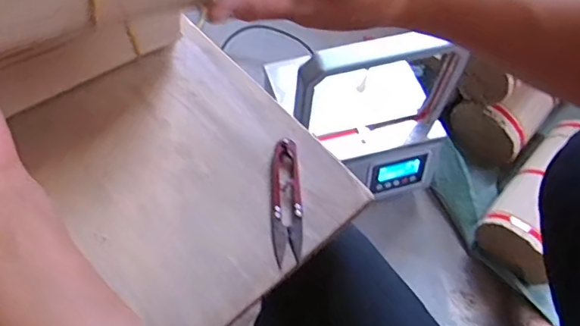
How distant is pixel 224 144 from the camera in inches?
16.41

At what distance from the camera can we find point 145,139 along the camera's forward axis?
423 mm

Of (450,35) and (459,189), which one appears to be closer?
(450,35)

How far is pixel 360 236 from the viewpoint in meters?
0.463

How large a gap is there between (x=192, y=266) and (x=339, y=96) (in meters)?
0.561

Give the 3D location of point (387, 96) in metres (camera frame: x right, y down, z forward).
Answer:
(0.171, -0.117, 0.860)

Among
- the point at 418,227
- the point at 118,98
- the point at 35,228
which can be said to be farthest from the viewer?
the point at 418,227

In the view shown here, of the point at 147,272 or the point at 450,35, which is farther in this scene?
the point at 147,272

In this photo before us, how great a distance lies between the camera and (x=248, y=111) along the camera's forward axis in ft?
1.414

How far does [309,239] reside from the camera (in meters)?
0.373

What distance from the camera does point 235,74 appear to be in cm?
45.3

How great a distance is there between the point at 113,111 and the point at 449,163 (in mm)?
703

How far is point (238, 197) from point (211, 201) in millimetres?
22

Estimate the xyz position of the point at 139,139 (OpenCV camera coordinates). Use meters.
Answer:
(-0.130, -0.021, 0.422)

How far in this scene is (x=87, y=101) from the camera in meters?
0.440

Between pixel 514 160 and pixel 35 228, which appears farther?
pixel 514 160

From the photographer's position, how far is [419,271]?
0.897 m

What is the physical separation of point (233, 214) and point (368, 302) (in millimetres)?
164

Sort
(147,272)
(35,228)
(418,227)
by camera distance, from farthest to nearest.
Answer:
1. (418,227)
2. (147,272)
3. (35,228)

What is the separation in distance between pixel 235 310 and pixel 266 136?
147 mm

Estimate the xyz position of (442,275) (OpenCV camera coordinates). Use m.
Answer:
(0.281, 0.207, 0.901)

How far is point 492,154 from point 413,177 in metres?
0.214

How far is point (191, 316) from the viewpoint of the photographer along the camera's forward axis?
34.2 cm
